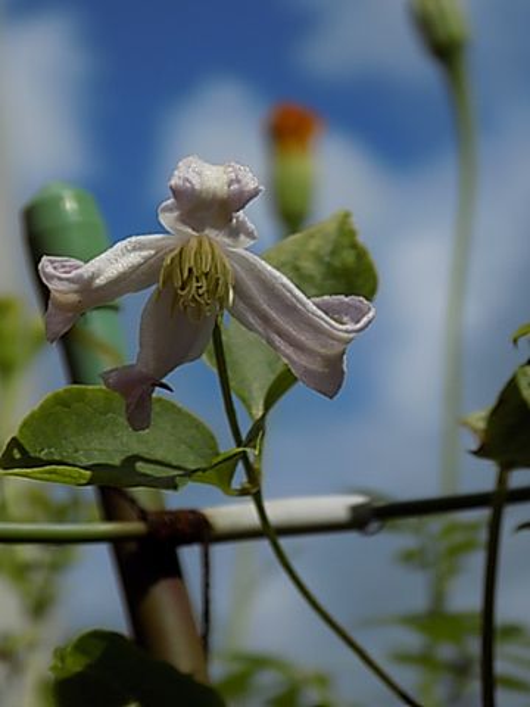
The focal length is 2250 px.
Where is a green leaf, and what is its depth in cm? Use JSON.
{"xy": [315, 277], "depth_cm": 34.3}
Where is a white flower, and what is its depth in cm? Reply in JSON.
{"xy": [203, 289], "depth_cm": 30.4}
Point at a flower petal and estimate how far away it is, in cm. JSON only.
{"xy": [158, 354], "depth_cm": 30.7}
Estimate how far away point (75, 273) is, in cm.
29.2
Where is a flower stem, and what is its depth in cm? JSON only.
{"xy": [458, 277], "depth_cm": 71.8}
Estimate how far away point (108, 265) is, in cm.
29.5
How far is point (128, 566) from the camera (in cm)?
35.9
